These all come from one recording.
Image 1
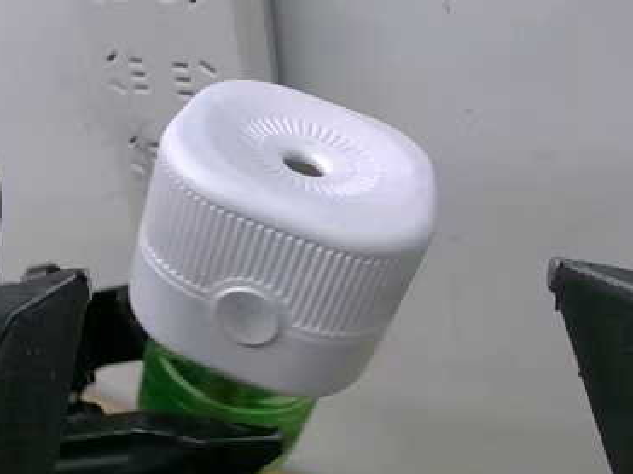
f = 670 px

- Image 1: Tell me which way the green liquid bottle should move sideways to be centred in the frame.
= right
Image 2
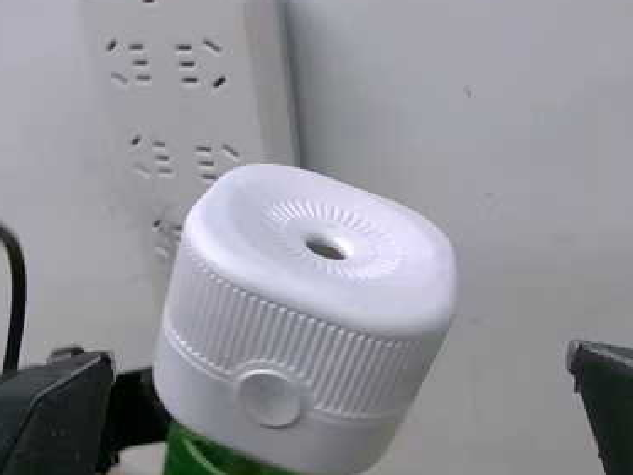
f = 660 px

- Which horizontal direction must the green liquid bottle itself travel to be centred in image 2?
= right
